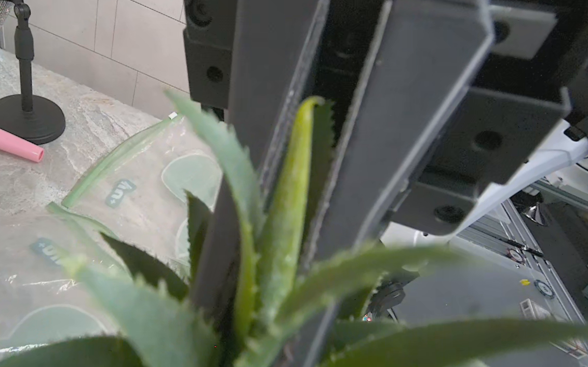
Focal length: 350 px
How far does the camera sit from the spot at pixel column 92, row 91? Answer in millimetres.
The camera sees the spot at pixel column 92, row 91 at a depth of 620 mm.

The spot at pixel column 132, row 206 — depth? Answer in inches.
The distance from the camera to the spot at pixel column 132, row 206 is 19.2 in.

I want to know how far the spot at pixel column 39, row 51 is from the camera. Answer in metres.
From where the picture was taken, the spot at pixel column 39, row 51 is about 0.628 m away.

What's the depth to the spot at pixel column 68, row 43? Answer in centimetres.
The spot at pixel column 68, row 43 has a depth from the camera of 62.1 cm.

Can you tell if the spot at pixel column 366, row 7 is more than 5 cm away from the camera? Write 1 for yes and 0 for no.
1

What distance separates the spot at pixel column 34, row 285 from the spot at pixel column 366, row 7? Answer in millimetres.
The vector from the spot at pixel column 34, row 285 to the spot at pixel column 366, row 7 has a length of 439 mm.

